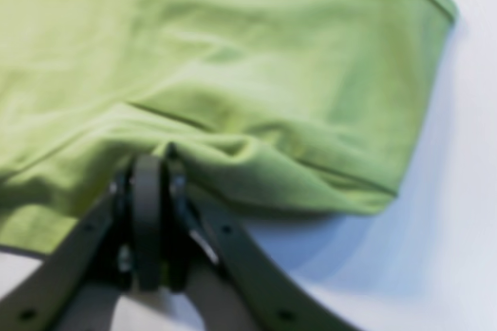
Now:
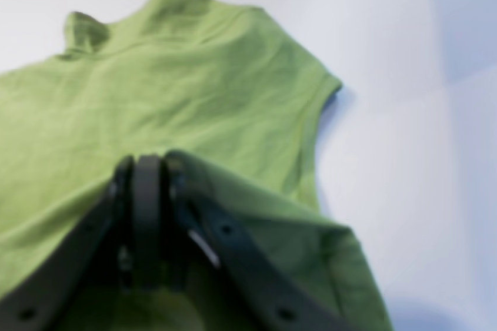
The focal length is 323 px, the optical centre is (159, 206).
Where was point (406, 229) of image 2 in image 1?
out of view
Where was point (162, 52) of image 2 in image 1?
out of view
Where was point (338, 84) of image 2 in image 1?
out of view
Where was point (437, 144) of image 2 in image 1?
out of view
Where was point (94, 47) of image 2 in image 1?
out of view
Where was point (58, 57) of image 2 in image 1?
out of view
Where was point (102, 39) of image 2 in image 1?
out of view
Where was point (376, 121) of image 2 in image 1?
out of view
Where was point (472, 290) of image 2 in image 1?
out of view
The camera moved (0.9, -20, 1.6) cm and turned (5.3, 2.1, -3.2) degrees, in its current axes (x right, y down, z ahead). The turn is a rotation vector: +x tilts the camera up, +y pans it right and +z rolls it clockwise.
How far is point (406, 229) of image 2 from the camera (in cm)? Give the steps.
In image 1: out of view, so can't triangulate
Depth by eye ≈ 18.9 cm
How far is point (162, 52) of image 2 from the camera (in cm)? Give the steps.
In image 1: out of view, so can't triangulate
Depth by eye ≈ 26.6 cm
